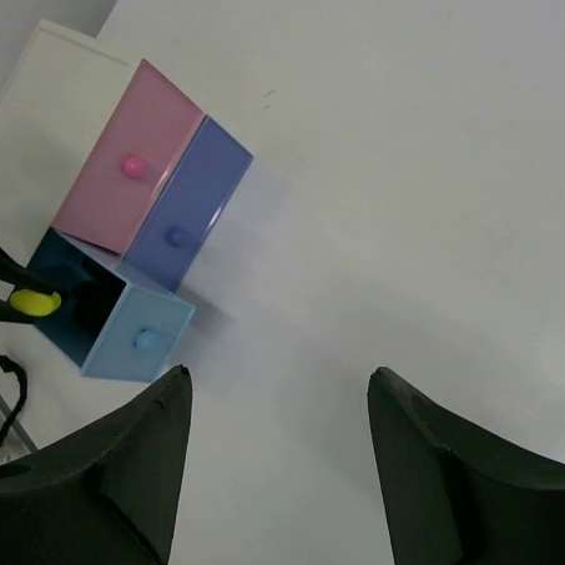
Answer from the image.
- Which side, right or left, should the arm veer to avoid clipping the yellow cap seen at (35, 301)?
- right
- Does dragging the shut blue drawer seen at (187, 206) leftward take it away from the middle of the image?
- yes
